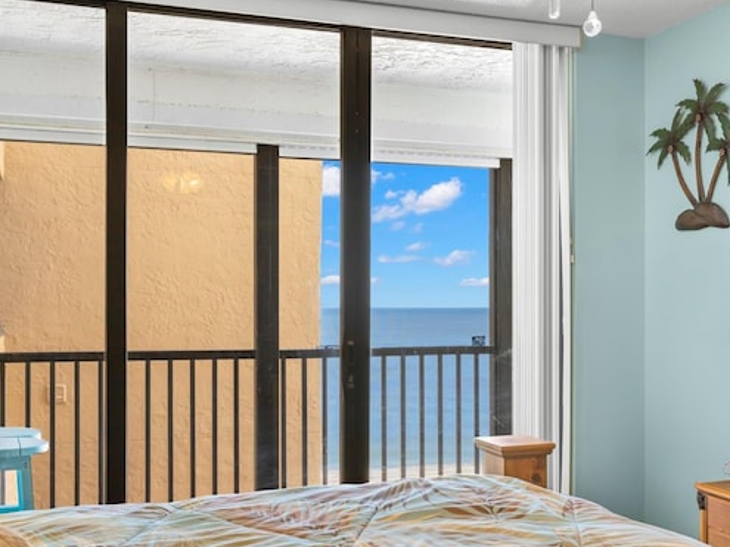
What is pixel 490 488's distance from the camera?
231 centimetres

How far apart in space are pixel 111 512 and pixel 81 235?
1.79 metres

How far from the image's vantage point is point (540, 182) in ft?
13.5

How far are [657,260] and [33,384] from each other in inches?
114

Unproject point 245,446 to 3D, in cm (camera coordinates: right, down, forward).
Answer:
(-53, 77, 389)

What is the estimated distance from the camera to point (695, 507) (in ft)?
12.9

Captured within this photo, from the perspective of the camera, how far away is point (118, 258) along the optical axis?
362 centimetres

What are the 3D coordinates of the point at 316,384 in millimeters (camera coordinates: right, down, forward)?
(-219, 499, 3925)

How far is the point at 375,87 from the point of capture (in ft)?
13.2

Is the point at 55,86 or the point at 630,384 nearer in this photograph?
the point at 55,86

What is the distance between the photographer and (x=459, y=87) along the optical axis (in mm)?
4183

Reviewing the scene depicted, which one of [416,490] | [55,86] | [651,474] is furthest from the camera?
[651,474]

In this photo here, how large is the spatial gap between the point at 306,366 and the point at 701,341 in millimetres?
1796

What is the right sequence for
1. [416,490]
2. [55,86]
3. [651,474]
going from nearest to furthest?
1. [416,490]
2. [55,86]
3. [651,474]

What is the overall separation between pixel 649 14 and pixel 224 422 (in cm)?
268

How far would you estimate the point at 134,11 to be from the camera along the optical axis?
12.0 ft

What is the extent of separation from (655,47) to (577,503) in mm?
2812

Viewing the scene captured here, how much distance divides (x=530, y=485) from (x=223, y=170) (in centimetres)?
206

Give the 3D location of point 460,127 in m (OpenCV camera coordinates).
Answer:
(0.46, -0.70, 4.15)

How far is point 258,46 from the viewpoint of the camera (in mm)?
3850

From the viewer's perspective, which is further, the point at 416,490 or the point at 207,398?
the point at 207,398

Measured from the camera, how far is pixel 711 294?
12.7 ft
